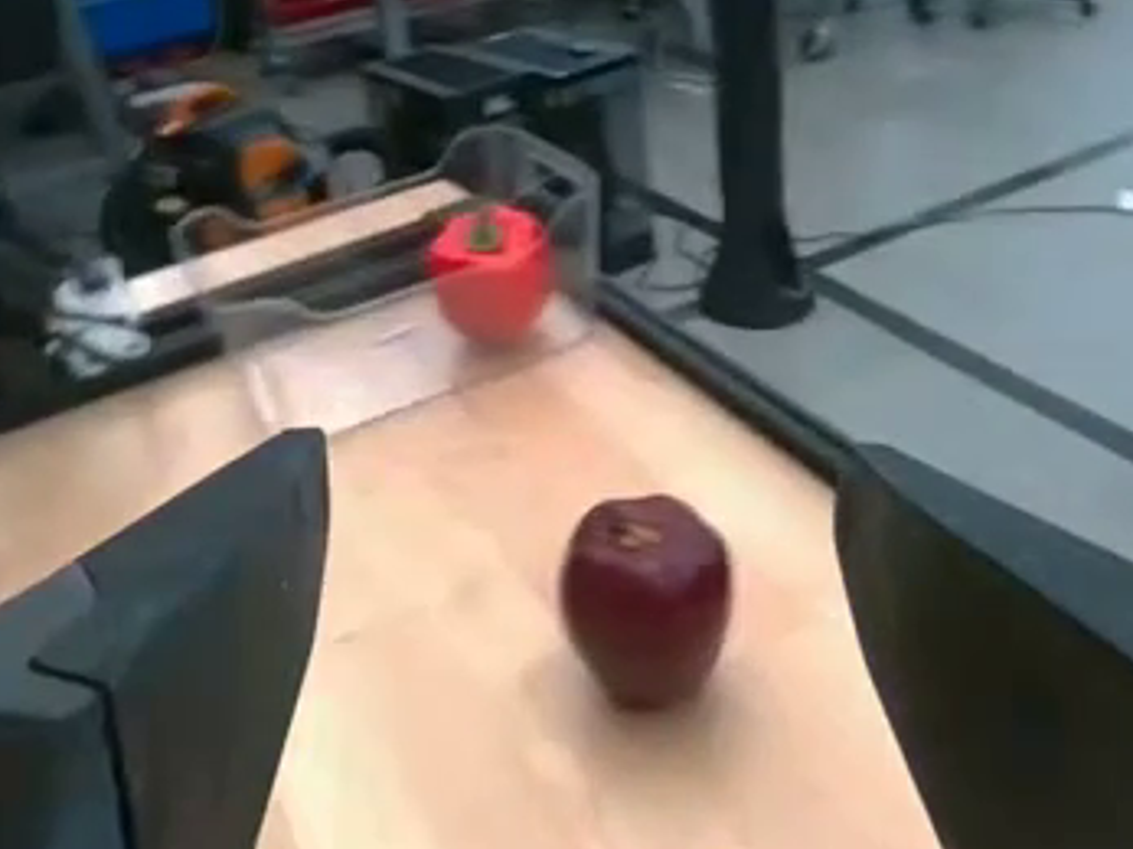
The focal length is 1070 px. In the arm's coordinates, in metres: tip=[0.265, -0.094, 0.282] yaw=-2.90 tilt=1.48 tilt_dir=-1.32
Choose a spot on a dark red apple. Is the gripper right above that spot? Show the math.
Dark red apple: pixel (644, 599)
Where the gripper would land: below the picture
Error right in the picture ≈ 0.003 m
Error up in the picture ≈ 0.221 m
Picture right, in the arm's axes = (cos(yaw), sin(yaw)) = (cos(-2.90), sin(-2.90)) = (-0.971, -0.239)
Picture up, in the arm's axes = (-sin(yaw), cos(yaw)) = (0.239, -0.971)
Move = error right × picture right + error up × picture up = 0.003 × (-0.971, -0.239) + 0.221 × (0.239, -0.971) = (0.050, -0.215) m
Goal = tip + move = (0.265, -0.094) + (0.050, -0.215) = (0.315, -0.309) m
Length of the move = √(0.050² + (-0.215)²) = 0.221 m
Lined up (within 0.02 m)? 0.221 ≥ 0.02, so no
